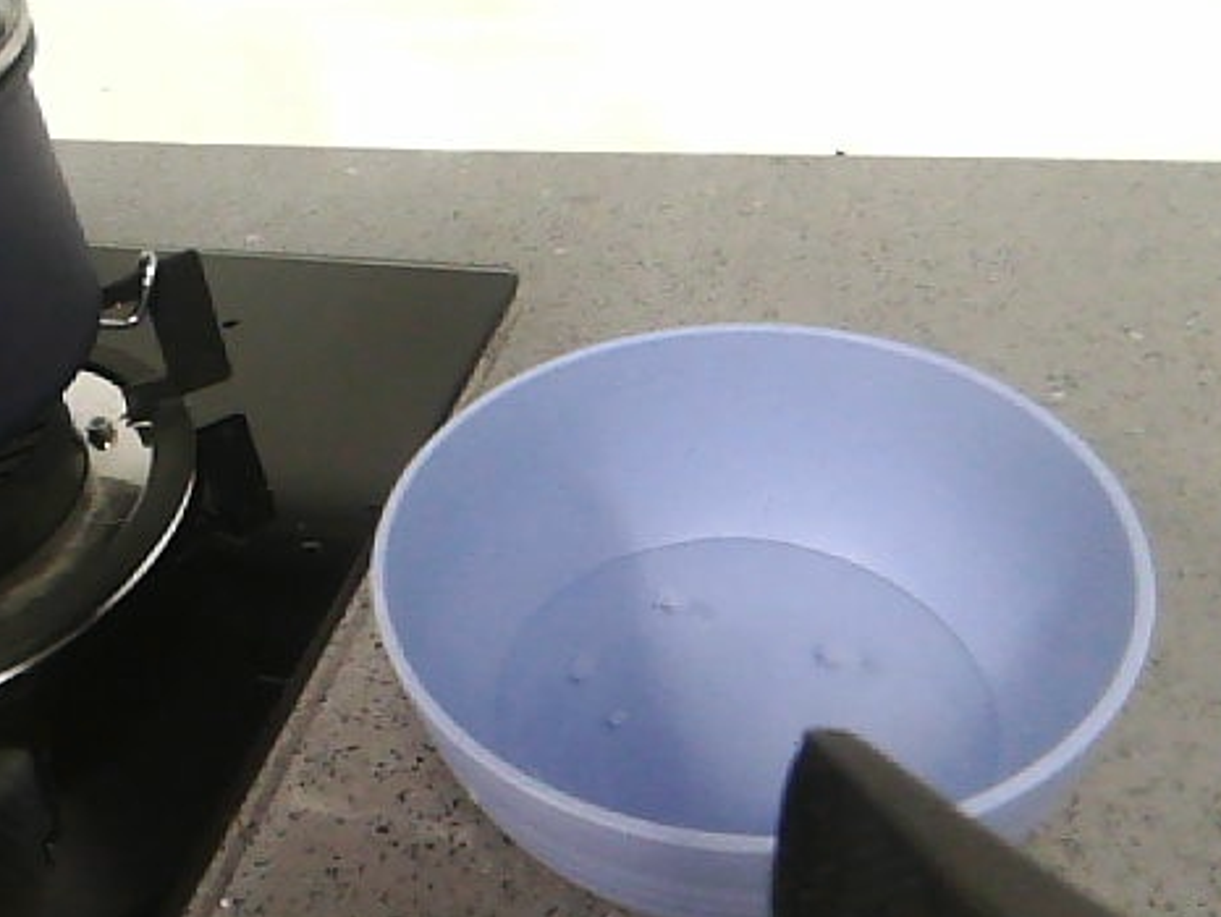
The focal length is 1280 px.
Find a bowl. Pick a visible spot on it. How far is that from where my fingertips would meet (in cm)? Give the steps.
Where the fingertips would meet: at (429, 832), depth: about 11.7 cm
Bowl: at (693, 548), depth: about 33.5 cm
Forward = object depth - fingertip depth = 33.5 - 11.7 = 21.8 cm
Right of the fingertips: about 7.0 cm
Down from the fingertips: about -1.5 cm
Straight-line distance = sqrt(forward^2 + right^2 + down^2) = sqrt(21.8^2 + 7.0^2 + (-1.5)^2) = 22.9 cm
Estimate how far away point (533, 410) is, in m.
0.322
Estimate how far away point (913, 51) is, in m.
0.487
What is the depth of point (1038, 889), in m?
0.085
